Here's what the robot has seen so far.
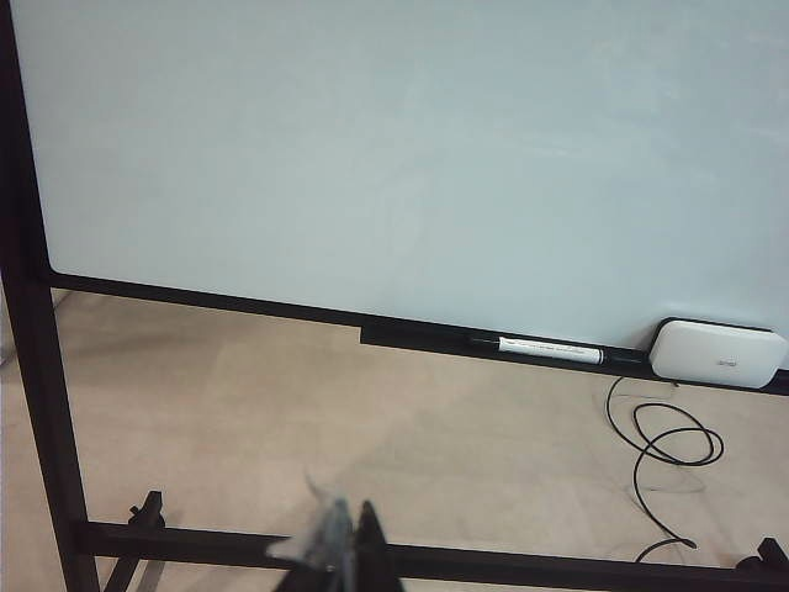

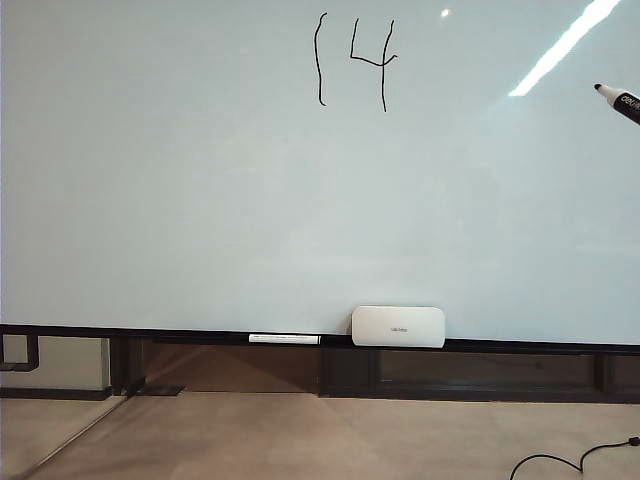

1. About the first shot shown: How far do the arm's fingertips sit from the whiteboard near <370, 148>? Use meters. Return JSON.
{"estimate_m": 0.419}
